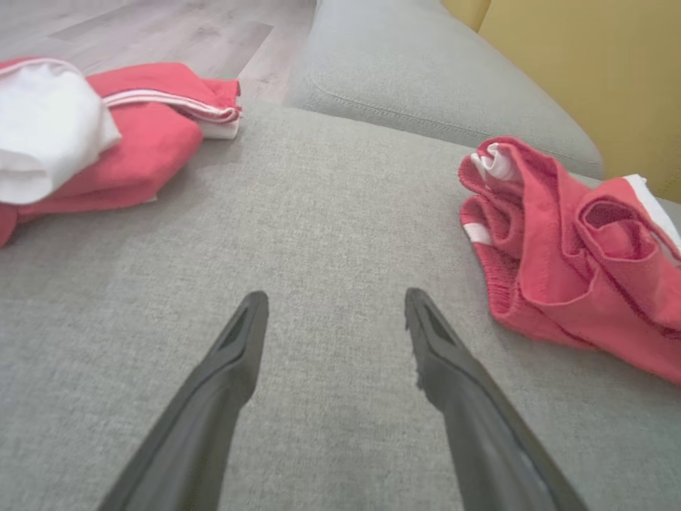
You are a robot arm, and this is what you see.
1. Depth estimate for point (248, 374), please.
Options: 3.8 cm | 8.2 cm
8.2 cm
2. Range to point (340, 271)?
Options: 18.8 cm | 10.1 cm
18.8 cm
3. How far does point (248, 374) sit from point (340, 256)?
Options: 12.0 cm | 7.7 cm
12.0 cm
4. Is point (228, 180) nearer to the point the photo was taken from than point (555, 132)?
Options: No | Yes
Yes
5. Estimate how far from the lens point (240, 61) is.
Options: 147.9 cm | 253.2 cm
147.9 cm
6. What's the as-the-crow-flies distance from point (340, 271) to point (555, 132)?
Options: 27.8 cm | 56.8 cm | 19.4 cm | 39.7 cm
56.8 cm
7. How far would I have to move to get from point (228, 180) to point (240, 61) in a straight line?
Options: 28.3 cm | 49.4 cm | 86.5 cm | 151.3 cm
151.3 cm
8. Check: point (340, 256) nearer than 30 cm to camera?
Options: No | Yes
Yes
